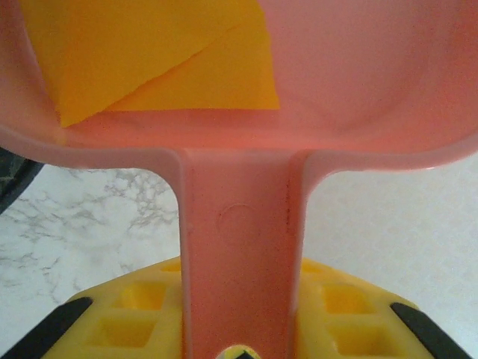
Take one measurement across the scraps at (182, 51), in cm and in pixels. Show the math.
Real size ≈ 7.1 cm
Endpoints: (39, 63), (270, 44)
Size in the image = sqrt((270 - 39)^2 + (63 - 44)^2) = 232 px
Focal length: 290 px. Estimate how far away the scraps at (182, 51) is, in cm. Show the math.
Distance = focal length * real size / size in the image = 290 * 7.1 / 232 = 8.9 cm
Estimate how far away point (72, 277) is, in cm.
40.7
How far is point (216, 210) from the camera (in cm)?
6.5
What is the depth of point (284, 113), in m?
0.097
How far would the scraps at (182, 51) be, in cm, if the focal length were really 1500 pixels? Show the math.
Distance = focal length * real size / size in the image = 1500 * 7.1 / 232 = 45.9 cm
